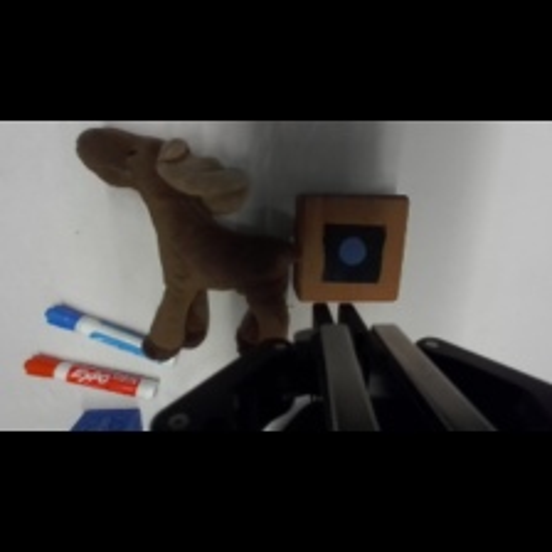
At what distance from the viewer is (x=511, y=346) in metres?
0.315

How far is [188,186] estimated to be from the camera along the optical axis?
195 mm

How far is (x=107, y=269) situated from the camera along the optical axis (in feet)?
0.901

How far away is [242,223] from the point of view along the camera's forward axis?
0.888ft

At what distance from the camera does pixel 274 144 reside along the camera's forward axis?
0.256 metres

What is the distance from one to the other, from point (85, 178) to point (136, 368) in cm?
18.4

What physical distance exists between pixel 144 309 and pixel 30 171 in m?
0.149

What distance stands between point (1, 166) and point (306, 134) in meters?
0.259

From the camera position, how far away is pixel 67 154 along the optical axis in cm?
25.0

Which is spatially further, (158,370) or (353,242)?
(158,370)

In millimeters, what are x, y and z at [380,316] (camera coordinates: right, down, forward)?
(104, 37, 299)

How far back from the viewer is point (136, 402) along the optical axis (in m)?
0.310

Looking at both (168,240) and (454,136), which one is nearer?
(168,240)

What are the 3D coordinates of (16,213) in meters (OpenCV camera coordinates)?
(-0.227, -0.058, 0.259)

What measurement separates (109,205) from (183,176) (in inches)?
4.20

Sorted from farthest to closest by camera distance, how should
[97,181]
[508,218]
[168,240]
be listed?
[508,218]
[97,181]
[168,240]

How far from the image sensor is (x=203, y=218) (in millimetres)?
230

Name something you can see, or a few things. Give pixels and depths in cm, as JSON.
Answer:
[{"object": "block", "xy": [351, 247], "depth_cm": 24.2}, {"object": "red marker", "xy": [92, 375], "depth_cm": 28.8}, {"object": "blue marker", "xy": [99, 331], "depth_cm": 27.7}, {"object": "dark brown plush toy", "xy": [190, 247], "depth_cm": 22.2}]
